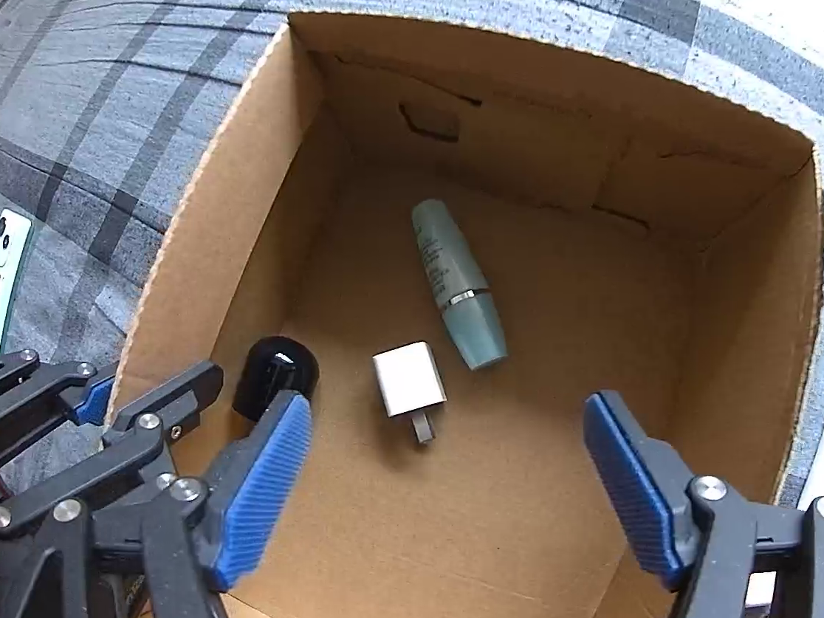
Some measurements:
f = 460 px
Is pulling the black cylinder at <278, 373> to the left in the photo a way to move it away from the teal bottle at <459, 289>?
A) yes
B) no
A)
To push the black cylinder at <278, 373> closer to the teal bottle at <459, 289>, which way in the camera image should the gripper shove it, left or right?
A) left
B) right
B)
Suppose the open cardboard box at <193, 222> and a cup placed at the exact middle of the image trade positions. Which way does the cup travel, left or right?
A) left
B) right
A)
